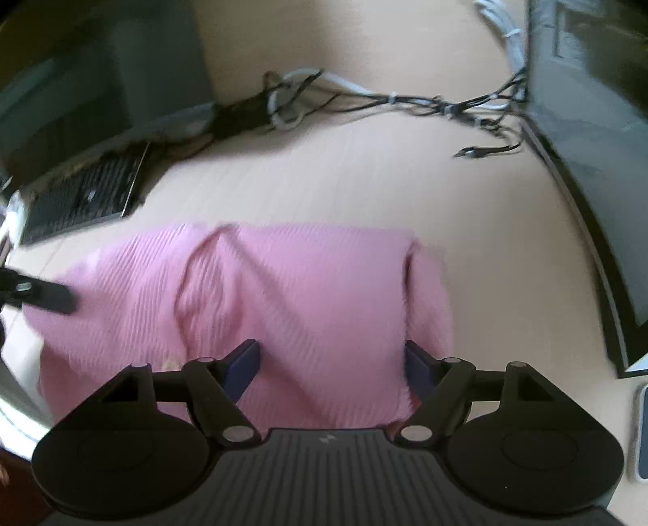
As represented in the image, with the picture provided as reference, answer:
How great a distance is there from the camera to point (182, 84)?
25.1 centimetres

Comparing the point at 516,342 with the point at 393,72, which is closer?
the point at 516,342

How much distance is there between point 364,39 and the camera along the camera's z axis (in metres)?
0.339

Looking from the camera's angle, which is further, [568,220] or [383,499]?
[568,220]

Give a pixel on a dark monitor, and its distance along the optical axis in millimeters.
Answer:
[101, 81], 247 millimeters

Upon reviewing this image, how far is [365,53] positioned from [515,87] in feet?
0.742

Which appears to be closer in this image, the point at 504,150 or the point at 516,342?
the point at 516,342

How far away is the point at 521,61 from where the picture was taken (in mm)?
276

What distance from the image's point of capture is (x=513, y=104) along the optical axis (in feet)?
1.064

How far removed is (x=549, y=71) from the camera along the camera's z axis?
20.8cm

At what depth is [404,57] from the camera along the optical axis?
34.8 centimetres

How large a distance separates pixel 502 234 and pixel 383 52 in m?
0.326

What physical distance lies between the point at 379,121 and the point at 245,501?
43.7 centimetres

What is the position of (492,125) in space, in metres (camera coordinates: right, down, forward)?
(0.221, -0.205, 0.327)

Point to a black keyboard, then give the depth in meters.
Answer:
[81,198], 0.371 meters

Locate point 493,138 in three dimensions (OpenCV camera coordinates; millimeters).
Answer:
(214, -180, 318)

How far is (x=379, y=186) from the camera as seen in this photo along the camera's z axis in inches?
11.34

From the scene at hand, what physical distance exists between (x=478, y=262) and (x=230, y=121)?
1.435ft

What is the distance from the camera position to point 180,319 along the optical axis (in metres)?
0.146
